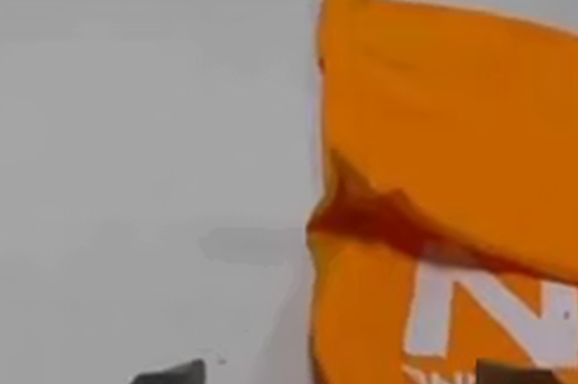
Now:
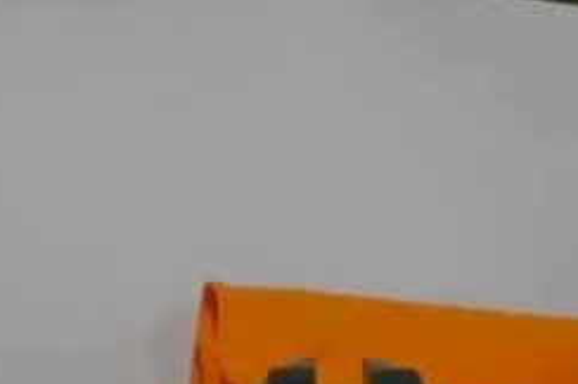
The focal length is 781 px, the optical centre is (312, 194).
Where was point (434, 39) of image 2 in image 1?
out of view
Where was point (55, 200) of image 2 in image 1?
[225, 141]
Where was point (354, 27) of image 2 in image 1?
out of view
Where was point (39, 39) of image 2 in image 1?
out of view
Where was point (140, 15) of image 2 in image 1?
out of view
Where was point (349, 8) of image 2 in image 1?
out of view
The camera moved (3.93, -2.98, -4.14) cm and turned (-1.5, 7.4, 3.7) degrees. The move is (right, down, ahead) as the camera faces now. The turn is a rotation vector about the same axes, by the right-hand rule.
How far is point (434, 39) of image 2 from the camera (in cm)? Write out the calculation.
Same point in image 1: out of view, so can't triangulate
Depth ≈ 57.9 cm
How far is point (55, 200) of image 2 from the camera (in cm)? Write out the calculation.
Same point in image 1: (225, 141)
Lens distortion: small
Corrected for the turn = (225, 141) rotated by (1.5, -7.4, -3.7) degrees = (117, 128)
Parallax in y = 128 − 200 = -72 px
Pixels from centre = 128 − 194 = -66 px
Depth = (focal length × move down − pixels from centre × move ahead) ÷ parallax = (781 × (-2.98) − (-66) × (-4.14)) ÷ (-72) = (-2327.38 − 273.24) ÷ (-72) = -2600.62 ÷ (-72) = 36.1 cm
